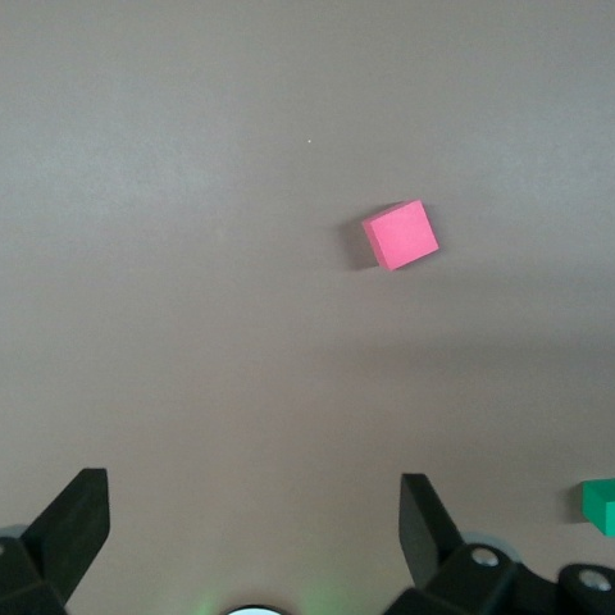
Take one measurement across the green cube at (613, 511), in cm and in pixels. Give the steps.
Real size ≈ 7.5 cm
Edge pixels: (613, 478), (613, 537)
Size in the image = 537 - 478 = 59 px
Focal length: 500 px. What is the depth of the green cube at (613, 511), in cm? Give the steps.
Depth = focal length × real size / size in the image = 500 × 7.5 / 59 = 63.6 cm
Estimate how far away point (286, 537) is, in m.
0.682
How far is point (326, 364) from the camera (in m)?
0.634
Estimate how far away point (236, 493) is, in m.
0.669
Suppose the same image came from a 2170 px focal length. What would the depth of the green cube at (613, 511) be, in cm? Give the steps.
Depth = focal length × real size / size in the image = 2170 × 7.5 / 59 = 275.8 cm
